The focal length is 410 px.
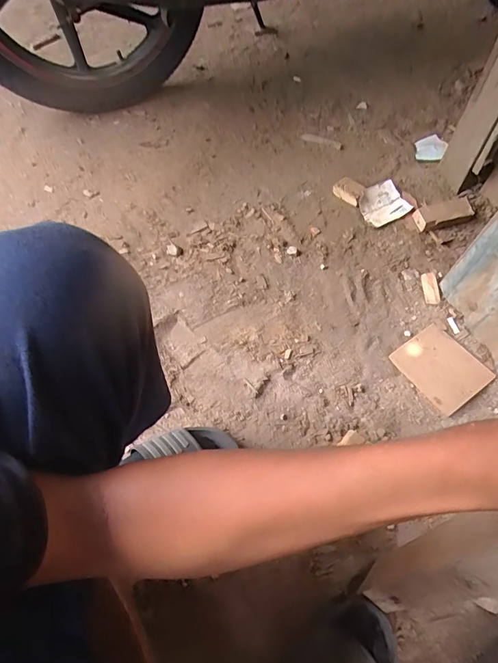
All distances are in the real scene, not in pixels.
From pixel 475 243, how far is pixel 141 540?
2.230 ft

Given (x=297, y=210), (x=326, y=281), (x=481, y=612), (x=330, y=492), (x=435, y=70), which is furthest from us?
(x=435, y=70)

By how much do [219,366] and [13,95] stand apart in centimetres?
82.7

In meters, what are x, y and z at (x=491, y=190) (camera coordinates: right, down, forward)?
(0.523, -0.305, 0.892)

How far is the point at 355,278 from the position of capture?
84.1 cm

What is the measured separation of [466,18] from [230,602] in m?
1.617

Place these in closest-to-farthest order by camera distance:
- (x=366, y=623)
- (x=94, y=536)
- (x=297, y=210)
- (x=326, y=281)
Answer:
(x=94, y=536), (x=366, y=623), (x=326, y=281), (x=297, y=210)

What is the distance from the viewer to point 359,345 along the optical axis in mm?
766

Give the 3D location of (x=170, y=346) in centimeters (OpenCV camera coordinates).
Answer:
(-14.1, 2.7, 74.6)

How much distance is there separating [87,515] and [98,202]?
88.1cm

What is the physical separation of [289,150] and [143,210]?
0.388 m

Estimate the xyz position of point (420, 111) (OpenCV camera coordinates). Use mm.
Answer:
(453, -583, 1094)

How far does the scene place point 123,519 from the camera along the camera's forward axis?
248mm

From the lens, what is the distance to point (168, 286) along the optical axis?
0.815 meters

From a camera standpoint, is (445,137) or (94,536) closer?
(94,536)

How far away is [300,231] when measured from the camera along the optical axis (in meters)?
0.892

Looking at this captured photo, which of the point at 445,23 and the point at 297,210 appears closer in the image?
the point at 297,210

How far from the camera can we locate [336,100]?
110.5 cm

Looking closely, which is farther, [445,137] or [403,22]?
[403,22]

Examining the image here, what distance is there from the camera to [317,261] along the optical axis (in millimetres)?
848

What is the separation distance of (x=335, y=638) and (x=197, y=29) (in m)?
1.234

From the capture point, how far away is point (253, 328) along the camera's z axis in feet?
2.508

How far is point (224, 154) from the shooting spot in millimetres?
1017
